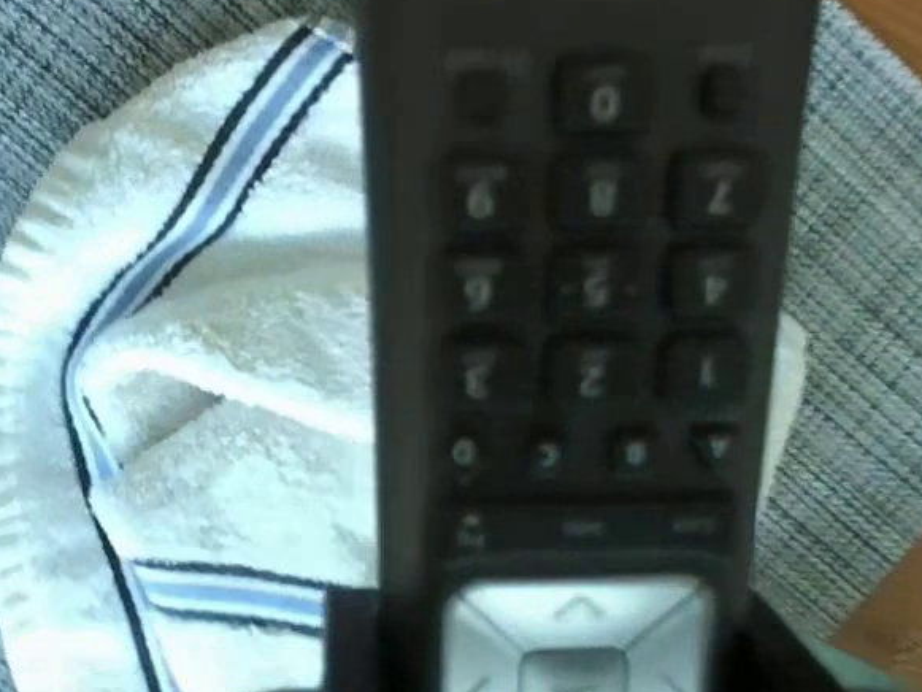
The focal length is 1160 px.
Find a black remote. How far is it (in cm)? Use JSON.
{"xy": [584, 62], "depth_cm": 12.1}
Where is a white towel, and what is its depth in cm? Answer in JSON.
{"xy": [175, 451], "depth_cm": 32.6}
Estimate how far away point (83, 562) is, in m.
0.339
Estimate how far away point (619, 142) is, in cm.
12.3
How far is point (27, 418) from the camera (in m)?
0.329
